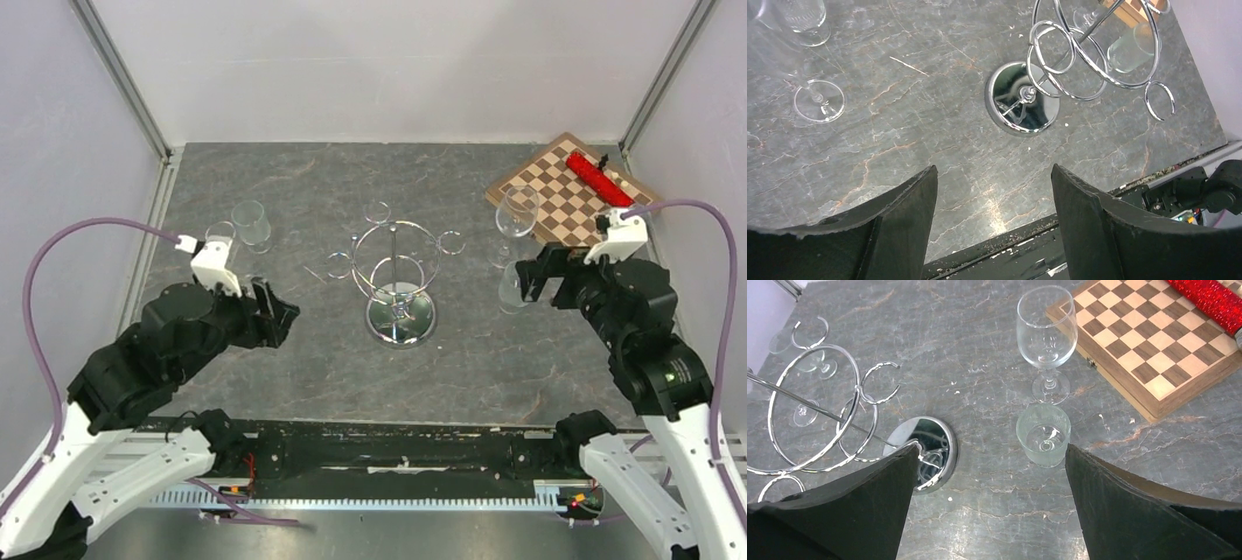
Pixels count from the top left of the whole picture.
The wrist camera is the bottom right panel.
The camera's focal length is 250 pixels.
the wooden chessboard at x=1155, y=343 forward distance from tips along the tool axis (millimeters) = 277
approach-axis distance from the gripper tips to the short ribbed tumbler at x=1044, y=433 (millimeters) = 174
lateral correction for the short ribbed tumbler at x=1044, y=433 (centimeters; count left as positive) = -8.7
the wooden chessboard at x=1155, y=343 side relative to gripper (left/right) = right
